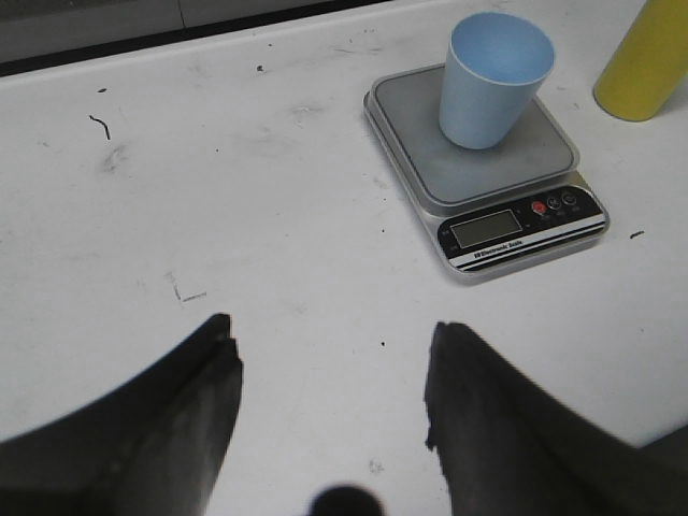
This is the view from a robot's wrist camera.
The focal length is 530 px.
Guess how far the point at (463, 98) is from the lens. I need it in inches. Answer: Maybe 15.1 inches.
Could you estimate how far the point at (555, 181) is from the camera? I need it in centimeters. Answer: The camera is 43.6 centimeters from the point at (555, 181).
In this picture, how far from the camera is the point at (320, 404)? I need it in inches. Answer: Somewhere near 14.0 inches.
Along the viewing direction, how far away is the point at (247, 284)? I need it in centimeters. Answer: It's roughly 39.8 centimeters from the lens.
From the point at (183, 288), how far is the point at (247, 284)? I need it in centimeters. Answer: They're about 4.7 centimeters apart.
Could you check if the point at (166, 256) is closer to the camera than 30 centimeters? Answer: nope
